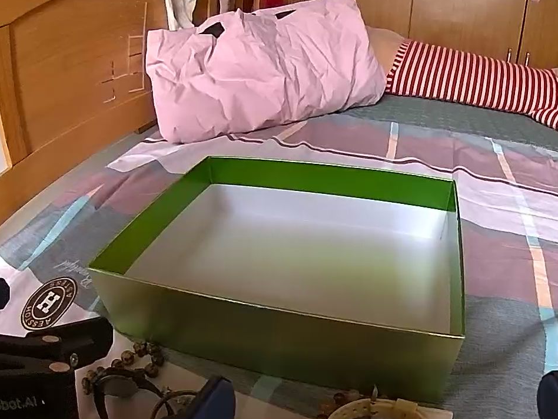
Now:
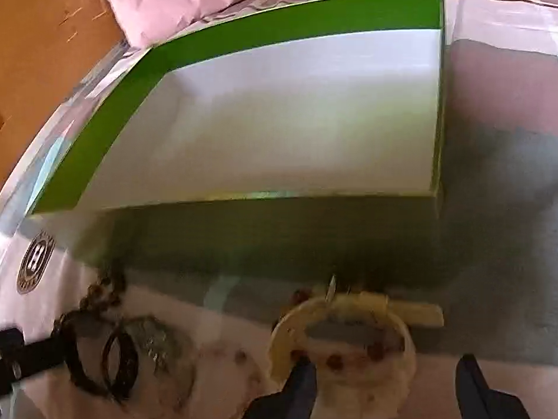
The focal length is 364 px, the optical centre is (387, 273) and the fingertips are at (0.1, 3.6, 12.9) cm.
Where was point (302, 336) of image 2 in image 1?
out of view
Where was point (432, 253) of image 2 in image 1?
[445, 377]
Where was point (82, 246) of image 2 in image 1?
[118, 312]
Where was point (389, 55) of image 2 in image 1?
[404, 223]
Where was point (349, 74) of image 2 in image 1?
[368, 231]
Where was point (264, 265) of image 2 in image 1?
[303, 371]
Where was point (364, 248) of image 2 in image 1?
[391, 370]
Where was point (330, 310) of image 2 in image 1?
[369, 410]
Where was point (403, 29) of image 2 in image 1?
[421, 206]
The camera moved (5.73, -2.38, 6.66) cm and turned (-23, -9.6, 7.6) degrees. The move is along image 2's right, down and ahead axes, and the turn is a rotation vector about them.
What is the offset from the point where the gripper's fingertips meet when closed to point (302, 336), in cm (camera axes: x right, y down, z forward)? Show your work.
In image 1: out of view, so can't triangulate
Estimated depth ≈ 17.1 cm
Right of the camera ≈ -4.1 cm
Down from the camera ≈ 3.1 cm
From the fingertips = (right, down, depth) − fingertips = (-4.1, 3.1, 17.1) − (0.1, 3.6, 12.9) = (-4.2, -0.5, 4.2) cm
Between the fingers? no
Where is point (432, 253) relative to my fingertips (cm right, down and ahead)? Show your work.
In image 1: (445, 377)
Lens distortion: small
Without the rotation = (445, 377) rotated by (23, 9.6, -7.6) degrees = (512, 216)
Disparity in x = 512 − 432 = 80 px
Pixels from centre = 512 − 387 = 125 px
Depth = (focal length × move right − pixels from centre × move ahead) / disparity = (364 × 5.73 − 125 × 6.66) / 80 = (2085.72 − 832.5) / 80 = 1253.22 / 80 = 15.7 cm
Right of the camera = (x − centre x) × depth / focal length = (432 − 387) × 15.7 / 364 = 1.9 cm
Down from the camera = (y − centre y) × depth / focal length = (253 − 273) × 15.7 / 364 = -0.9 cm
From the fingertips = (right, down, depth) − fingertips = (1.9, -0.9, 15.7) − (0.1, 3.6, 12.9) = (1.8, -4.5, 2.8) cm
Between the fingers? no
